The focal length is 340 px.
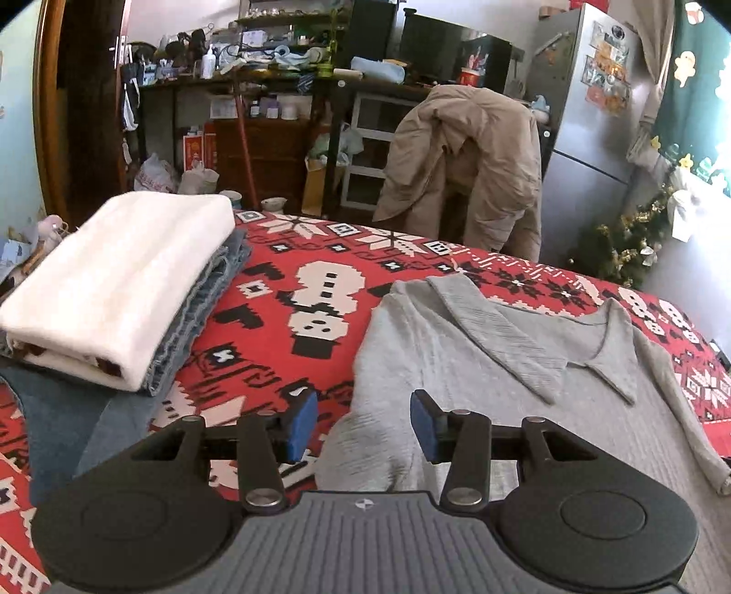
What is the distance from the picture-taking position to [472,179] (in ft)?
3.27

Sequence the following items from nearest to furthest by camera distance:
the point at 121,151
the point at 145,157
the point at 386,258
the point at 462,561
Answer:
the point at 462,561
the point at 386,258
the point at 121,151
the point at 145,157

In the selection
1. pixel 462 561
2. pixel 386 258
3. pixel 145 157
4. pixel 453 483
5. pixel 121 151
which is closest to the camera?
pixel 462 561

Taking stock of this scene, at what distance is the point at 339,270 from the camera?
36.3 cm

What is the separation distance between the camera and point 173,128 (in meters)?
1.72

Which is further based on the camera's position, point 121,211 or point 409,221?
point 409,221

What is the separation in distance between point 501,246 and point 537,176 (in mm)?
301

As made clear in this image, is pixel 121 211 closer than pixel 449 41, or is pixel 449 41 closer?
pixel 121 211

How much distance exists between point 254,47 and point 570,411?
2005 millimetres

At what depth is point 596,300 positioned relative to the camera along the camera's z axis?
16.68 inches

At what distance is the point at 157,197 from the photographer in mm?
276

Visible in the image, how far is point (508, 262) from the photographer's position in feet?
1.51

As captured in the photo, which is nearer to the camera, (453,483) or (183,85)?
(453,483)

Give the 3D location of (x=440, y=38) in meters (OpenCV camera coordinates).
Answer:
(0.400, -1.504, 1.327)

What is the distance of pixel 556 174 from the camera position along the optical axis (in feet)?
4.25

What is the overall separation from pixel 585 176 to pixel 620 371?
1458mm

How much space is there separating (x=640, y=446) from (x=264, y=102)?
1858 mm

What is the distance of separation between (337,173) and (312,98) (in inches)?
16.34

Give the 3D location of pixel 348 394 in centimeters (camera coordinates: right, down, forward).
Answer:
(-1.2, 5.3, 23.7)

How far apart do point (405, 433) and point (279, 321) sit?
146mm

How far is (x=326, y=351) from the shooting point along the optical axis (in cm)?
26.6

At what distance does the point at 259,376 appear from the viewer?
0.770 ft

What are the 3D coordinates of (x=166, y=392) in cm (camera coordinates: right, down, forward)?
(-13.1, 4.8, 19.3)
